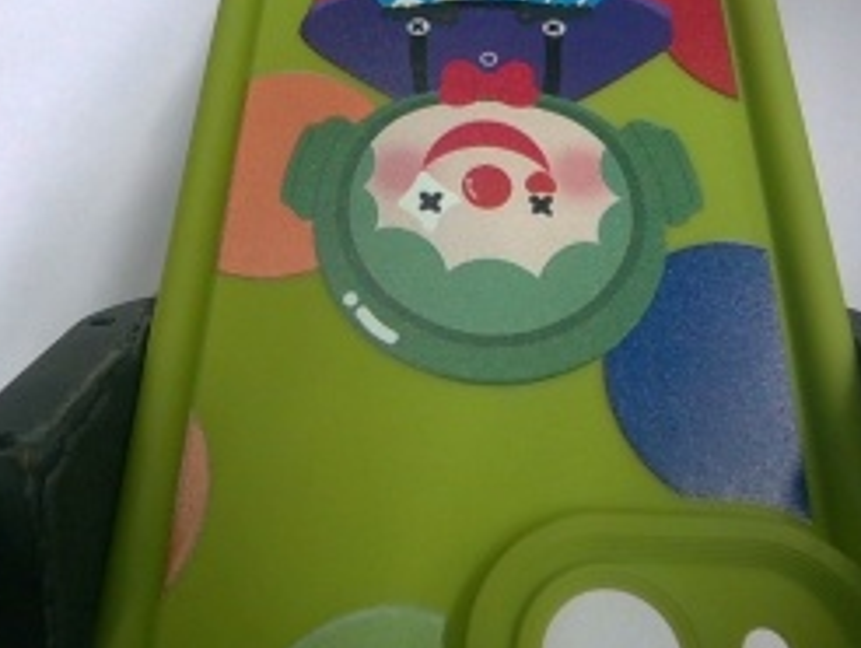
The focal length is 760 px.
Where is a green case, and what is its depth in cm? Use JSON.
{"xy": [502, 492], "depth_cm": 6.8}
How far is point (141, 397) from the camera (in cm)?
7.4
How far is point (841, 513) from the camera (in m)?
0.07
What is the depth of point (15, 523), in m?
0.06
